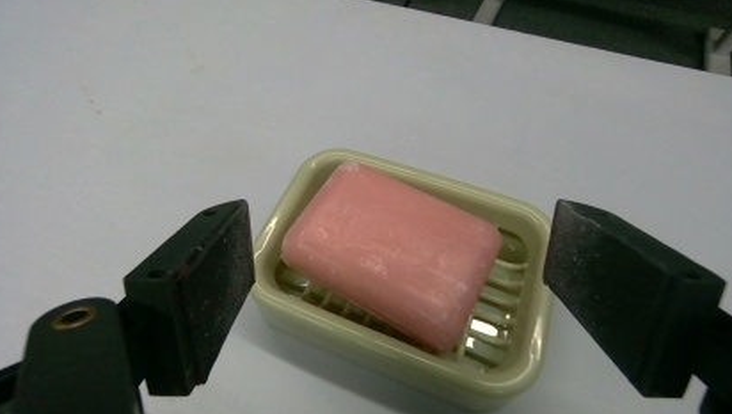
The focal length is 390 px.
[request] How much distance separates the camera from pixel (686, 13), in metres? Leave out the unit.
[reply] 1.375
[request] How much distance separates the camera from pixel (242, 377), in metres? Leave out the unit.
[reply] 0.166
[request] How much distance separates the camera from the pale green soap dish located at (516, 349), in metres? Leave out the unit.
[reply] 0.144
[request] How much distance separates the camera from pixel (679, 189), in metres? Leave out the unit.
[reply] 0.212
